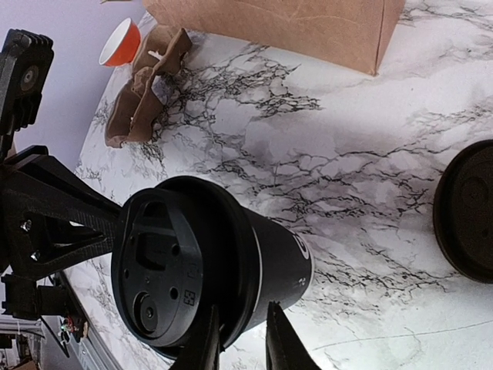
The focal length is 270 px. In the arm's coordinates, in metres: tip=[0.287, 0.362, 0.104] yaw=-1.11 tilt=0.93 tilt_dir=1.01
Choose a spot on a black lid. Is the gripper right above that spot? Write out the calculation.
Black lid: pixel (463, 207)
Where the gripper would land: (243, 317)
Gap right in the image ≈ 0.098 m
Gap up in the image ≈ 0.041 m
Image right, in the arm's axes = (cos(yaw), sin(yaw)) = (cos(-1.11), sin(-1.11)) = (0.445, -0.896)
Image up, in the arm's axes = (-sin(yaw), cos(yaw)) = (0.896, 0.445)
Move = gap right × image right + gap up × image up = 0.098 × (0.445, -0.896) + 0.041 × (0.896, 0.445) = (0.080, -0.070) m
Goal = tip + move = (0.287, 0.362) + (0.080, -0.070) = (0.367, 0.292) m
Distance to move = √(0.080² + (-0.070)²) = 0.106 m
Lined up (within 0.02 m)? 0.106 ≥ 0.02, so no
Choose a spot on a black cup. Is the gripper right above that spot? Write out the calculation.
Black cup: pixel (192, 250)
Where the gripper would land: (243, 317)
Gap right in the image ≈ -0.009 m
Gap up in the image ≈ 0.027 m
Image right, in the arm's axes = (cos(yaw), sin(yaw)) = (cos(-1.11), sin(-1.11)) = (0.445, -0.896)
Image up, in the arm's axes = (-sin(yaw), cos(yaw)) = (0.896, 0.445)
Move = gap right × image right + gap up × image up = -0.009 × (0.445, -0.896) + 0.027 × (0.896, 0.445) = (0.020, 0.020) m
Goal = tip + move = (0.287, 0.362) + (0.020, 0.020) = (0.307, 0.382) m
Distance to move = √(0.020² + 0.020²) = 0.028 m
Lined up (within 0.02 m)? 0.028 ≥ 0.02, so no
